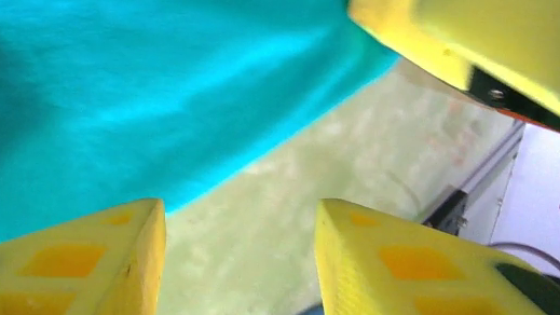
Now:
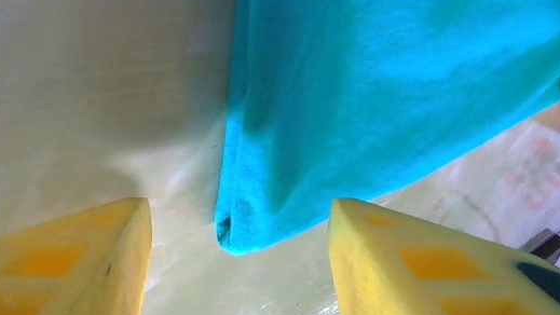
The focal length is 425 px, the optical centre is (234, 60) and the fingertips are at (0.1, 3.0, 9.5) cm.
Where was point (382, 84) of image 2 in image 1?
[112, 130]
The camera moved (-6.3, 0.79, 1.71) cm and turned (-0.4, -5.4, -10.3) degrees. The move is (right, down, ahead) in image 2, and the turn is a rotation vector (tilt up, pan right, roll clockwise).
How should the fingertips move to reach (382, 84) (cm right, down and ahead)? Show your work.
Match in image 1: (112, 130)
Lens distortion: small
With the camera's turn undone = (112, 130) rotated by (0.4, 5.4, 10.3) degrees = (144, 107)
Parallax in x = 144 - 382 = -238 px
Pixels from centre = 144 - 234 = -90 px
Depth = (focal length * move right - pixels from centre * move ahead) / parallax = (425 * (-6.3) - (-90) * 1.71) / (-238) = (-2677.5 - (-153.9)) / (-238) = -2523.6 / (-238) = 10.6 cm
Right of the camera = (x - centre x) * depth / focal length = (382 - 234) * 10.6 / 425 = 3.7 cm
Down from the camera = (y - centre y) * depth / focal length = (84 - 60) * 10.6 / 425 = 0.6 cm
From the fingertips = (right, down, depth) - fingertips = (3.7, 0.6, 10.6) - (0.1, 3.0, 9.5) = (3.6, -2.4, 1.1) cm
Is that point where the fingertips would close? no
